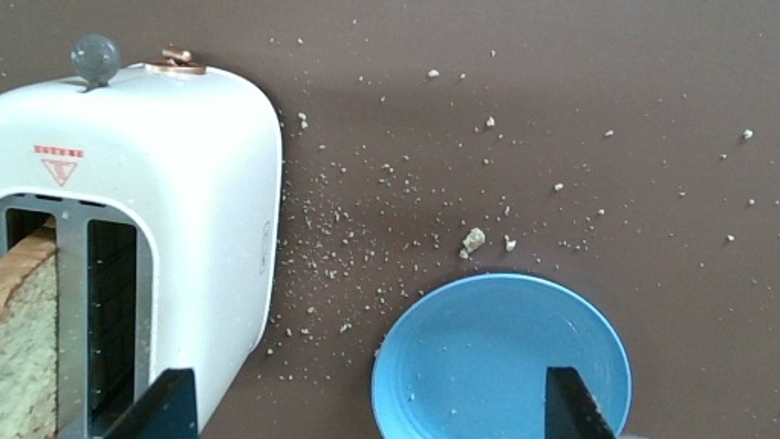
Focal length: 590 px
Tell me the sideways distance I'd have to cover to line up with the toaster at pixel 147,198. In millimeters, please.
left 115
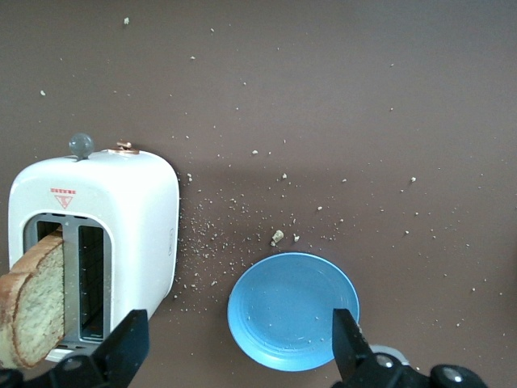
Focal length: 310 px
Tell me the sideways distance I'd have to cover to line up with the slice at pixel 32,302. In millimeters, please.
left 190
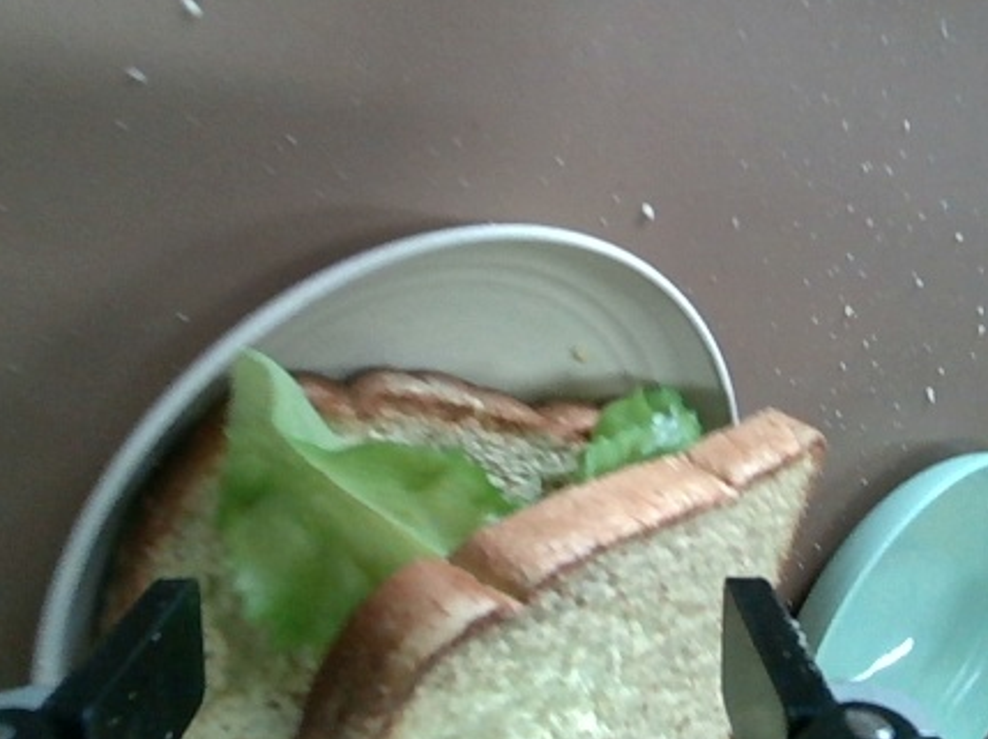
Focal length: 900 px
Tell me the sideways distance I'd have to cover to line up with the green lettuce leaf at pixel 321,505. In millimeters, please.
left 33
